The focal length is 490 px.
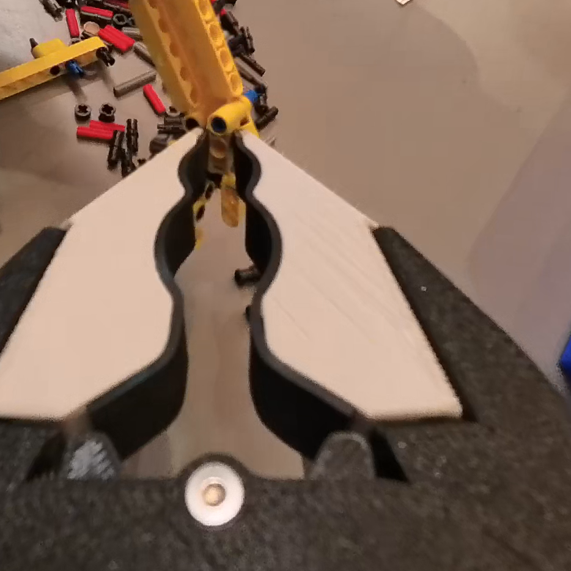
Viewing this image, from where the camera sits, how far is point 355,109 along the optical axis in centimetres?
26.8

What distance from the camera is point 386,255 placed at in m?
0.093

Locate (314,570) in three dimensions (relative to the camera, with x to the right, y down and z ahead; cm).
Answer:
(0.2, 2.5, 5.4)

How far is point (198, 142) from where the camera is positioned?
0.118m

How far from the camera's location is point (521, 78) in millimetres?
327

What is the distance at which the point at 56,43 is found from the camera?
200 millimetres

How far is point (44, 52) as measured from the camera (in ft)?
0.645

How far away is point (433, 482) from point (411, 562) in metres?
0.012

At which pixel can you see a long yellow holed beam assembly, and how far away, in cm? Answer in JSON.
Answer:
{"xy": [187, 35], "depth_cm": 13.0}

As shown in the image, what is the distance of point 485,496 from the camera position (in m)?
0.065

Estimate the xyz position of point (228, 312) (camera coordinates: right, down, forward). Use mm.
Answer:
(-26, 7, 213)

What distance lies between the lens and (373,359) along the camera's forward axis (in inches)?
3.02
